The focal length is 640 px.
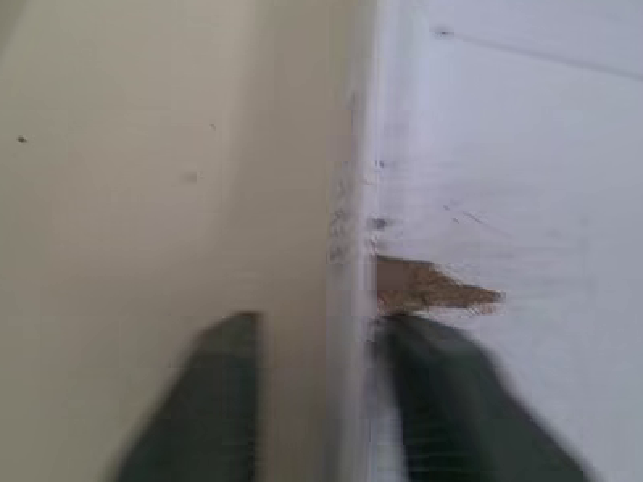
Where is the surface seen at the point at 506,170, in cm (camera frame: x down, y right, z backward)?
(-1.2, 3.2, -11.6)

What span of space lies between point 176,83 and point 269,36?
0.022 metres

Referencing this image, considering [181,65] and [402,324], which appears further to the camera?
[181,65]

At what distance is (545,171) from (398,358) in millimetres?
53

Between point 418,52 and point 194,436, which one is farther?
point 418,52

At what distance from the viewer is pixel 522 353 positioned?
10.7cm

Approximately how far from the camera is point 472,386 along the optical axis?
2.93 inches

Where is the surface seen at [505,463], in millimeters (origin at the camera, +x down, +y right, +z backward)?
(23, 19, -65)

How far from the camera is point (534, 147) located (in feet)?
0.392

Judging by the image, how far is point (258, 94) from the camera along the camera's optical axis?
126 millimetres

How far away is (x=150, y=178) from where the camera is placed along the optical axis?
11.6 cm

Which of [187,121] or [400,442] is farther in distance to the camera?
[187,121]

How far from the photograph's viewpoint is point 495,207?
0.373ft

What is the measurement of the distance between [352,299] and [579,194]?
4.9 cm

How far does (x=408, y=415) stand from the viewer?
8.2 centimetres

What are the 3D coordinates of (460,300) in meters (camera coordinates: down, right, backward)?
(0.010, 0.023, -0.107)

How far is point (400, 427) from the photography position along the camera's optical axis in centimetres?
8.3

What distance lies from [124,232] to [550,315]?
0.245 ft

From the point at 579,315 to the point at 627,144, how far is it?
36mm

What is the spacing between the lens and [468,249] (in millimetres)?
110

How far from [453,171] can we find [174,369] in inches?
2.29
